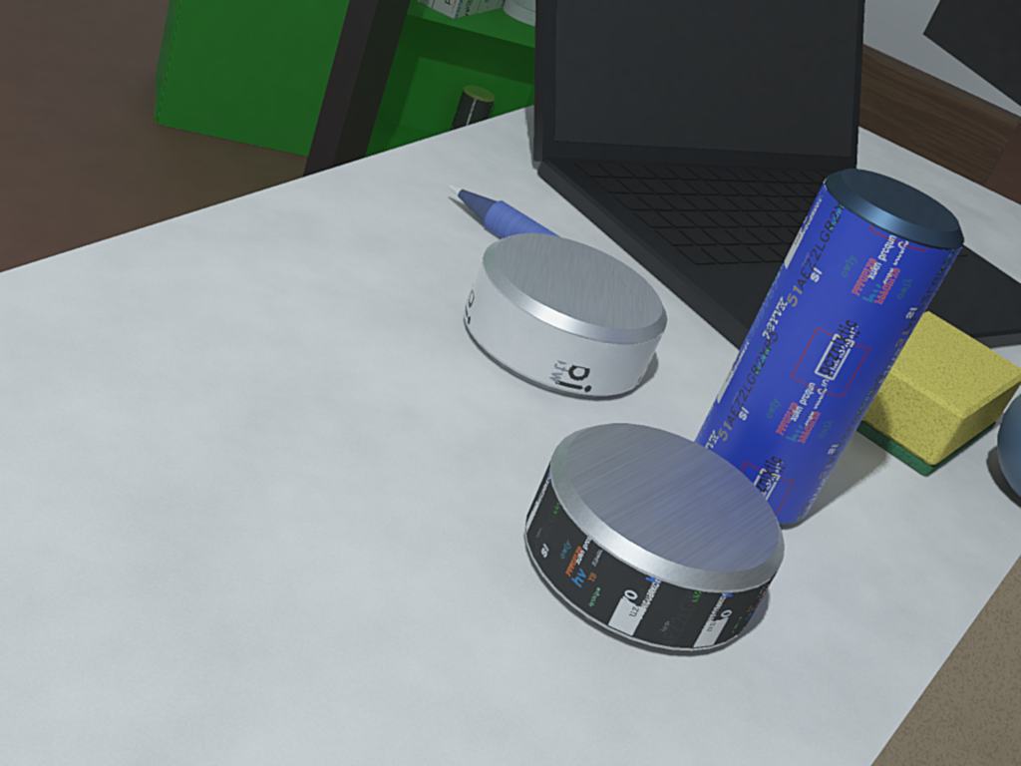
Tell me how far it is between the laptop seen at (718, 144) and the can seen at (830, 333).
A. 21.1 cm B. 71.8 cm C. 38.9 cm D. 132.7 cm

C

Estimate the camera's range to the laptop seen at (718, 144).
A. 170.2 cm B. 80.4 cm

B

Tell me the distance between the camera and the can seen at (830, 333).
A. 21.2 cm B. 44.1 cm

B

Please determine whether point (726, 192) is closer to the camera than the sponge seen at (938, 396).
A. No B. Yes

A

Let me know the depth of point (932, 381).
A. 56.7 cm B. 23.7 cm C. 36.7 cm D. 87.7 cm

A

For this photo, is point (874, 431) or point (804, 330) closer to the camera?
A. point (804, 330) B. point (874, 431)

A

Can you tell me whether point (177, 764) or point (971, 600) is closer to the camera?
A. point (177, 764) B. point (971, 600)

A

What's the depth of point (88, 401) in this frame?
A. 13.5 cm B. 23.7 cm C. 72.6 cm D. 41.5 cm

D

